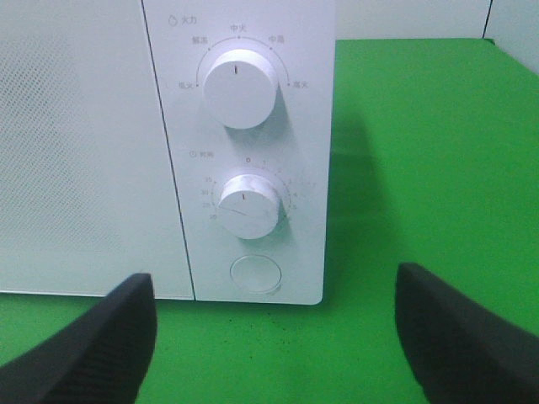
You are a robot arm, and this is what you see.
Should the robot shift its gripper right or left to make more space between the gripper and the microwave located at 165,124?
=> Right
Does the round button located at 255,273 fall inside a 40 cm radius around the gripper's fingertips?
=> Yes
Toward the microwave located at 165,124, does the round button need to move up or down in the image?
=> Up
